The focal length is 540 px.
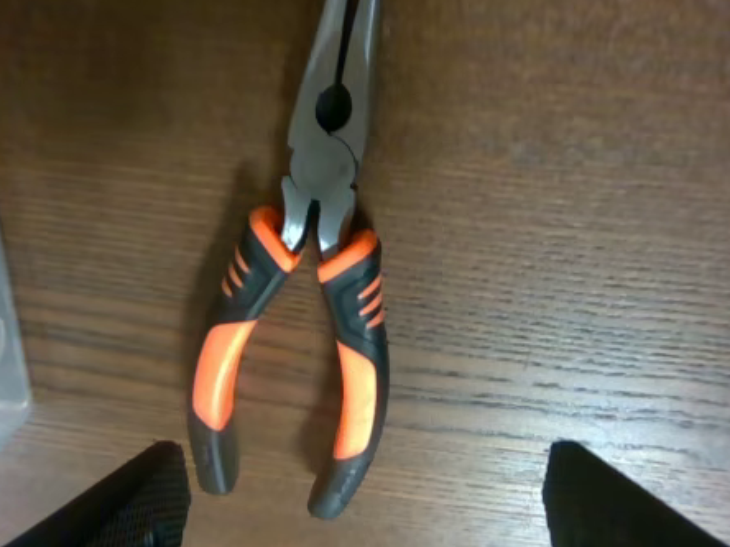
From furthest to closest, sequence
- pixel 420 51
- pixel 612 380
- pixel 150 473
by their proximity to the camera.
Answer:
pixel 612 380, pixel 420 51, pixel 150 473

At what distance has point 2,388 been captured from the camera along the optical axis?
0.158 m

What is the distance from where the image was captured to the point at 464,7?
12.9 cm

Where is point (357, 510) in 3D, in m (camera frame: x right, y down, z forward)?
(-0.003, 0.080, 0.181)

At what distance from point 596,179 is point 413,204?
48mm

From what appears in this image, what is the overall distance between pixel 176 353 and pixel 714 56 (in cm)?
16.7

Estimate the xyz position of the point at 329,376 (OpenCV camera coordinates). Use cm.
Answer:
(-1.1, 3.2, 16.5)

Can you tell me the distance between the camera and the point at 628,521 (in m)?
0.066

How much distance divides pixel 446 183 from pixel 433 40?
0.117 feet

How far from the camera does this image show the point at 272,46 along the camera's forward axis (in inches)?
5.32

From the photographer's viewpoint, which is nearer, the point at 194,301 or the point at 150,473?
the point at 150,473

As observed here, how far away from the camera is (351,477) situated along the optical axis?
0.155 m

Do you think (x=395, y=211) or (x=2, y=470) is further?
(x=2, y=470)

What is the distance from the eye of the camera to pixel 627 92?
0.432 feet

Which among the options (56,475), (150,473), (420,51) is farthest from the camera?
(56,475)

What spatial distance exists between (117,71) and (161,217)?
40 millimetres

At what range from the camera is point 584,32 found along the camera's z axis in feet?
0.420

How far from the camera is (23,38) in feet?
0.458

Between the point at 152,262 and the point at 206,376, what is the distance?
3.9cm

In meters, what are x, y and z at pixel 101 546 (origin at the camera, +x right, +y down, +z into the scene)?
(-0.033, 0.034, 0.066)

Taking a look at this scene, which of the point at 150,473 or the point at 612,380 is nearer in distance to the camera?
the point at 150,473

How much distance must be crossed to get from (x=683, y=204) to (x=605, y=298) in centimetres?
3.1

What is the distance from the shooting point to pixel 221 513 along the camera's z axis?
0.612ft
